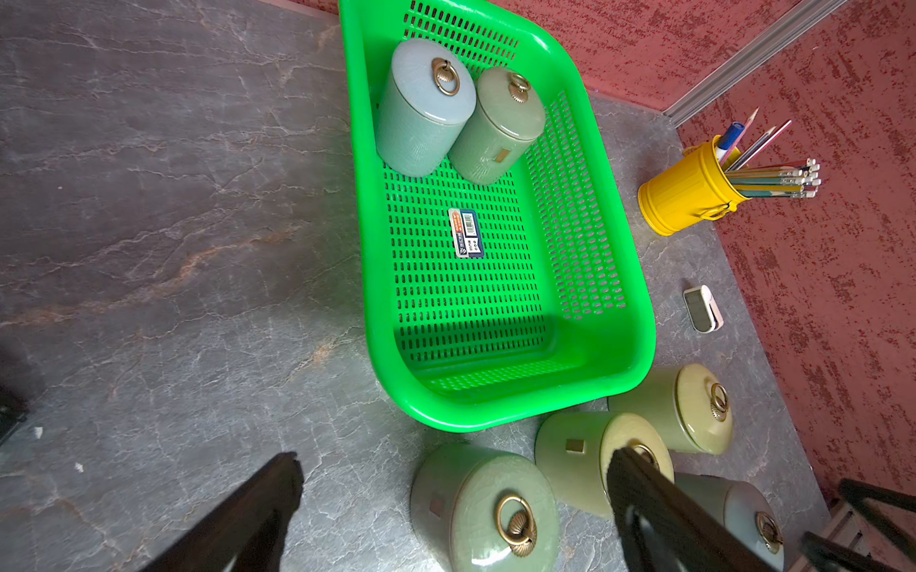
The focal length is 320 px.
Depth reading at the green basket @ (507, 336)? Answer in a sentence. I'd estimate 34.0 cm.
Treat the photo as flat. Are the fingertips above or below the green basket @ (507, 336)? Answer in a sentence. The fingertips appear below the green basket @ (507, 336) in the photo.
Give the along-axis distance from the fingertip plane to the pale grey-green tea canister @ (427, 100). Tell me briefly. Approximately 23.9 cm.
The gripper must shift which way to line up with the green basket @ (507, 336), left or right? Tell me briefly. From what I can see, right.
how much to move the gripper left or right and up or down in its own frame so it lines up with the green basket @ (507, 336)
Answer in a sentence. You'd move 5.7 cm to the right and 11.2 cm down.
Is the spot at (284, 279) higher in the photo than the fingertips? Yes.
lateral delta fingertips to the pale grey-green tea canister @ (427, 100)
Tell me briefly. Around 2.1 cm to the left.
